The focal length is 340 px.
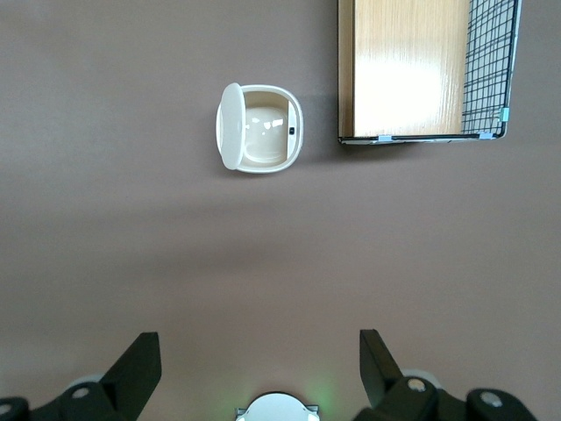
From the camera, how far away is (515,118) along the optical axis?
63.7 centimetres

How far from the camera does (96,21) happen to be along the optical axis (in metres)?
0.611

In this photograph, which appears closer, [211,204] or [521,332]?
[211,204]

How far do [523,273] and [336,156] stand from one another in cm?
46.6

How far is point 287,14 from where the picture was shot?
23.86 inches

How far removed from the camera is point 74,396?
3.63 inches

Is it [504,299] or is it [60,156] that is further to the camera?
[504,299]

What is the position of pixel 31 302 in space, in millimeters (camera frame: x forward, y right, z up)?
(722, -545, -197)

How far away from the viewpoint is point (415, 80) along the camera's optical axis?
0.471 m

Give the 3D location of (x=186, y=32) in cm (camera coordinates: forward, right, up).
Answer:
(61.3, -17.9, 32.8)

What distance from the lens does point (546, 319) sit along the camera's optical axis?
0.719 meters

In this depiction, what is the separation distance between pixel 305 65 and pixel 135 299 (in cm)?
58.9

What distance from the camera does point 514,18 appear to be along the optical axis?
14.53 inches

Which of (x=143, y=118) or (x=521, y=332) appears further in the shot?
(x=521, y=332)

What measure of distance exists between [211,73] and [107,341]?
2.009 ft

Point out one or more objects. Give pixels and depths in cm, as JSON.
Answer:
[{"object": "trash can", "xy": [260, 129], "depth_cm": 51.0}]

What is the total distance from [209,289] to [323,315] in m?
0.250

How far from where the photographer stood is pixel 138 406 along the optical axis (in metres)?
0.118
